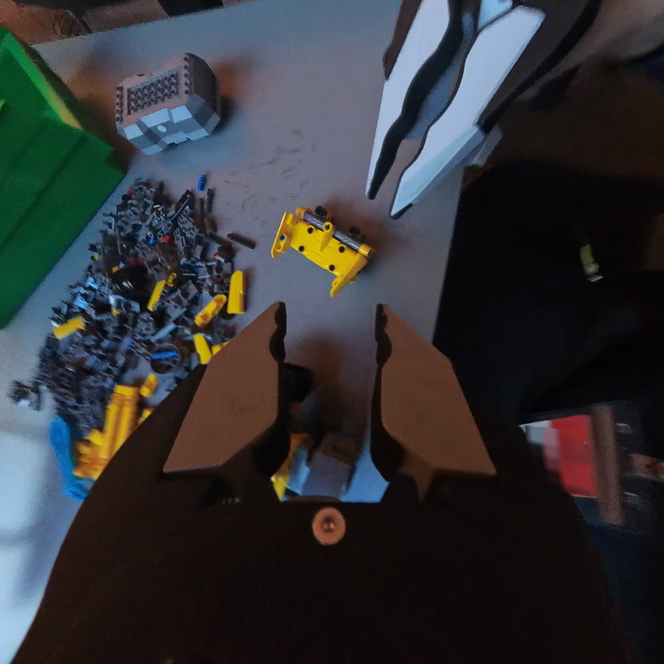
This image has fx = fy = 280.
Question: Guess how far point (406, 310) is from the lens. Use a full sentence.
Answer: The camera is separated from point (406, 310) by 22.1 cm.

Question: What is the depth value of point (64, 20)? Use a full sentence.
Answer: From where the picture was taken, point (64, 20) is about 122.5 cm away.

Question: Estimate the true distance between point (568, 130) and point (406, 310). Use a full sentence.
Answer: The distance separating point (568, 130) and point (406, 310) is roughly 98.2 cm.

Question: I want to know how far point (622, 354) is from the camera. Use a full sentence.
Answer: Along the camera's viewing axis, point (622, 354) is 22.8 cm out.

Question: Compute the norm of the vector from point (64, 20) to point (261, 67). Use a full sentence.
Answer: Going straight from point (64, 20) to point (261, 67) covers 183.0 cm.

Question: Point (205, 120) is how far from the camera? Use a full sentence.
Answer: In camera coordinates, point (205, 120) has a depth of 26.2 cm.

